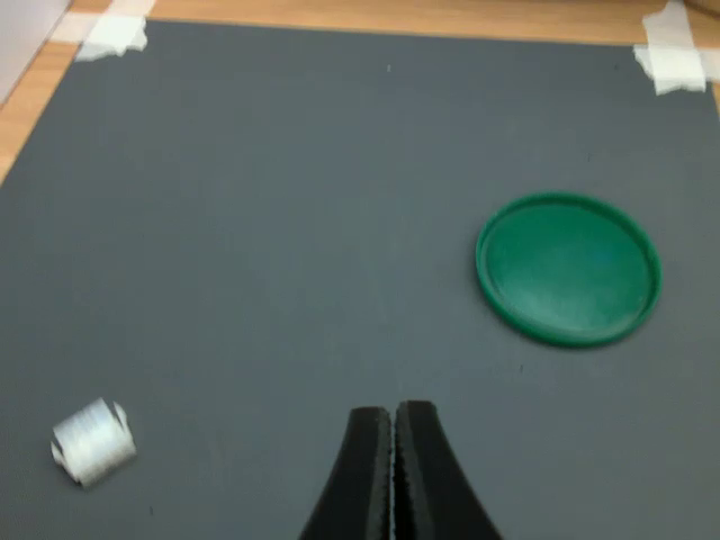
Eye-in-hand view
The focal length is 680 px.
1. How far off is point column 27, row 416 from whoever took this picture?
12 inches
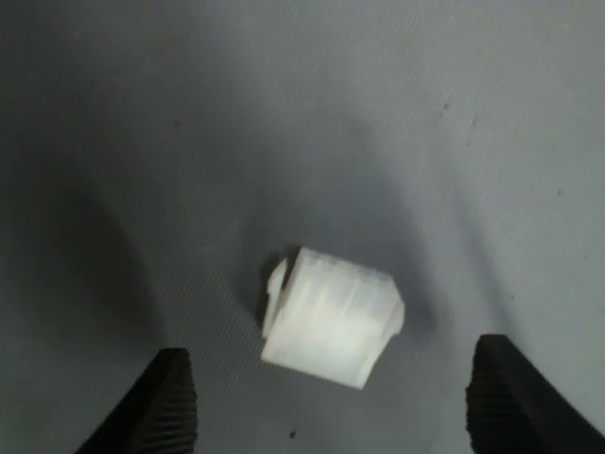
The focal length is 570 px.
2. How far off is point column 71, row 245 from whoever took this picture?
5 inches
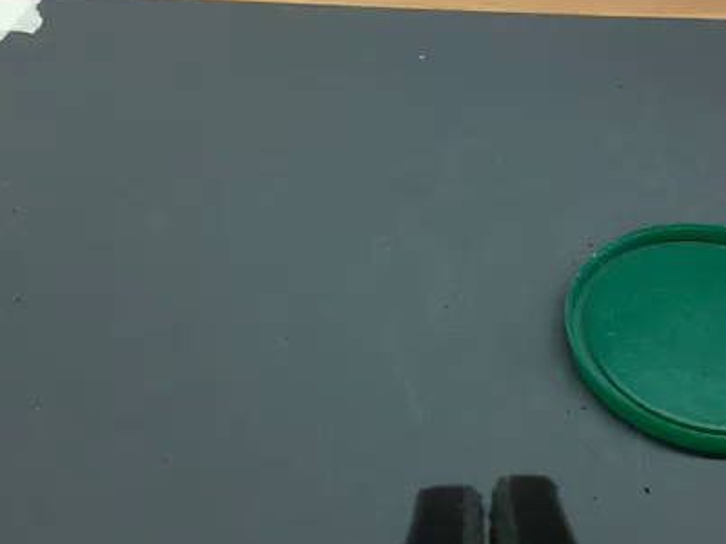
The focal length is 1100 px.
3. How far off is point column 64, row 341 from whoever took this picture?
13 inches
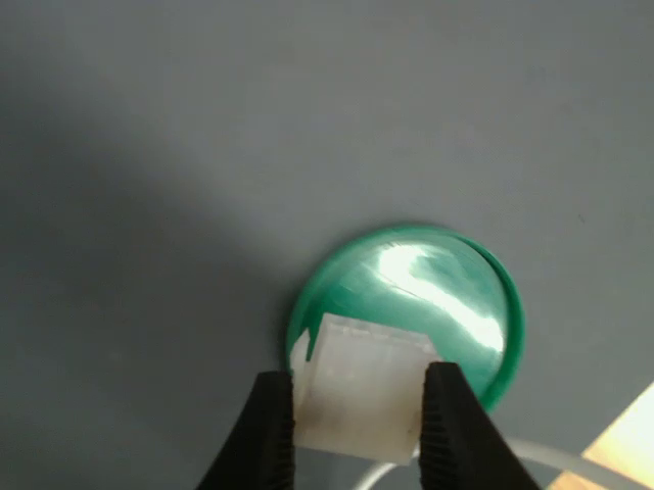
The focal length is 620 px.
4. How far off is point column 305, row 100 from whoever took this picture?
8 inches
